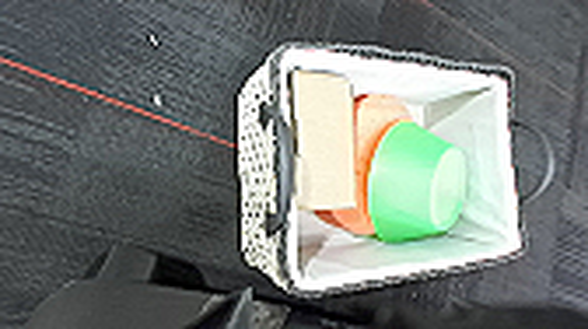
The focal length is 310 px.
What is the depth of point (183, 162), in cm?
47.0
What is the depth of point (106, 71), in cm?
44.0
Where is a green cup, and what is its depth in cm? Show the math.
Location: (418, 173)
Edges: (416, 124), (416, 236)
Span in pixels = 236 − 124 = 112 px
Actual span ≈ 17.2 cm
Distance = focal length × actual span / span in pixels = 310 × 17.2 / 112 = 47.6 cm
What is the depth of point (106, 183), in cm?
43.0
